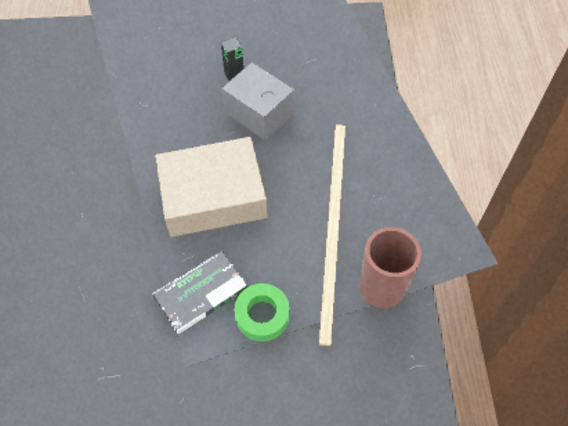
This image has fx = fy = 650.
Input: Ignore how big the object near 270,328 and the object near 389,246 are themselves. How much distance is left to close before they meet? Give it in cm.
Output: 8.2
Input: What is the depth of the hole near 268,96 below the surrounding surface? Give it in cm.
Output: 0.3
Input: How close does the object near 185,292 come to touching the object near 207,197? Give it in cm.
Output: 3.5
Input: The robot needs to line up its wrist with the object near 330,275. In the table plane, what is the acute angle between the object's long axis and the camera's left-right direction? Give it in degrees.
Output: 84
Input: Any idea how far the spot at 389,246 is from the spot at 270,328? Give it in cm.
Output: 15.2
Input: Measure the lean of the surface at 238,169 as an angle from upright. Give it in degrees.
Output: 90
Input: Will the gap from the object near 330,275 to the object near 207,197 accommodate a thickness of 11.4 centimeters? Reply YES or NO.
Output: NO
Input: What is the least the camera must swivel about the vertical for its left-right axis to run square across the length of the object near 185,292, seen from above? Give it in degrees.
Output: 55
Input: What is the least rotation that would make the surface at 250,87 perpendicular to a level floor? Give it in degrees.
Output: 90
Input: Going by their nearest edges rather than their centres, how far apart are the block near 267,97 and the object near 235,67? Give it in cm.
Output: 2.1
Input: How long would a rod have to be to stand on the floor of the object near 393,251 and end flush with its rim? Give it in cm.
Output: 8.6
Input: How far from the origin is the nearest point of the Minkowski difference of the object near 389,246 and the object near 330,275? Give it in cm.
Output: 2.8
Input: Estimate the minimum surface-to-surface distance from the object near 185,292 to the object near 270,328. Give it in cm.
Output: 0.5
